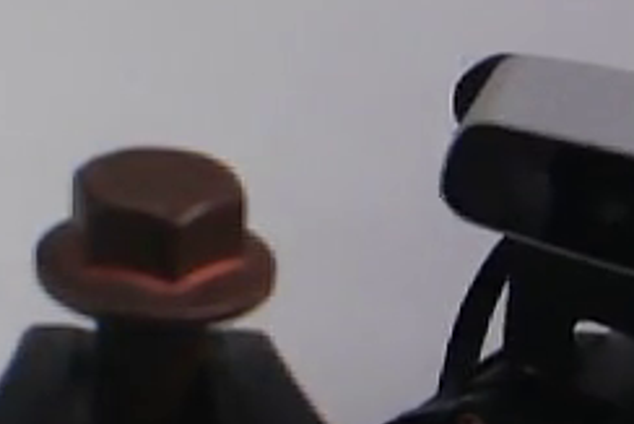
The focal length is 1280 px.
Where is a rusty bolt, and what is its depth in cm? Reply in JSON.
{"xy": [157, 245], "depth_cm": 10.3}
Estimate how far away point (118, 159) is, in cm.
11.0
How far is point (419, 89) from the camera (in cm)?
69.1
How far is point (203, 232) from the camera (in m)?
0.104
